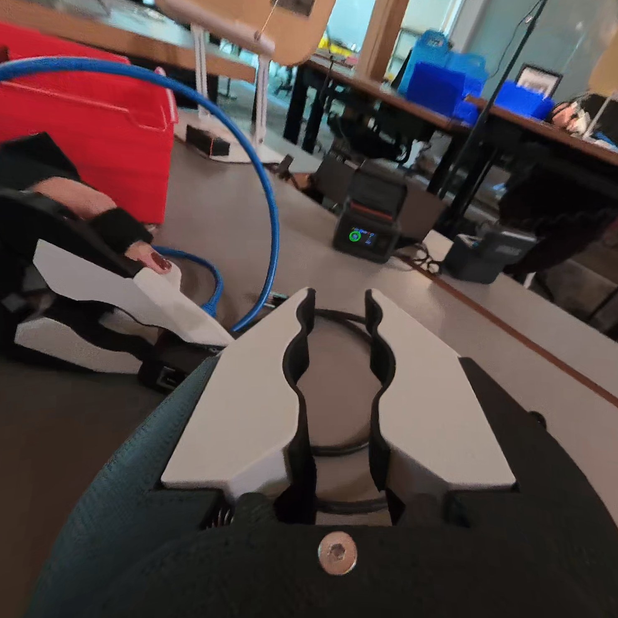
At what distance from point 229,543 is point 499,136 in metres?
1.761

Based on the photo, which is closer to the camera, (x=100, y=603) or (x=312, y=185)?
(x=100, y=603)

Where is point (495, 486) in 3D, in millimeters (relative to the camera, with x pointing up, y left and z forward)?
(-33, -35, 59)

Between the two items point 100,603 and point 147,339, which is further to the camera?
point 147,339

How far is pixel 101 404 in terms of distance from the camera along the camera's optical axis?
0.655ft

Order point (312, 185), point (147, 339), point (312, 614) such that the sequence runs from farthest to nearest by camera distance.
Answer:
point (312, 185), point (147, 339), point (312, 614)

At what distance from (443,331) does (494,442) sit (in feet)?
0.984

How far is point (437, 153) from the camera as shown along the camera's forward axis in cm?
359.9

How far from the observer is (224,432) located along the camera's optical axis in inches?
2.94

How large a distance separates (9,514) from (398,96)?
1971mm

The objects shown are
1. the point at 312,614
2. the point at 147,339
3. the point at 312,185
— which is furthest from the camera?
the point at 312,185

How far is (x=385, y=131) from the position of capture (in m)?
2.395

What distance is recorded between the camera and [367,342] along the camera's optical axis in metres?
0.302

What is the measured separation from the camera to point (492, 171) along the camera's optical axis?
3.410 m

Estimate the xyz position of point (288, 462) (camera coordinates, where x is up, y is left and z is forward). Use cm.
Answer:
(-3.3, 0.4, 7.0)

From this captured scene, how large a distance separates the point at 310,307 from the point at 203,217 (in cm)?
31.7

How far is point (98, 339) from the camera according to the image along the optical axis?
0.657 ft

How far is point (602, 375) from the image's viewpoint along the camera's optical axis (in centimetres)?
36.1

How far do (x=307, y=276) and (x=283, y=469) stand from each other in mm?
299

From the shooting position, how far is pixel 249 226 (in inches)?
16.21

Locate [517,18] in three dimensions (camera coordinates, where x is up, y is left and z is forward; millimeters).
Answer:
(2575, -1857, 2898)

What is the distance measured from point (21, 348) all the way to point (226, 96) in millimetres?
4294
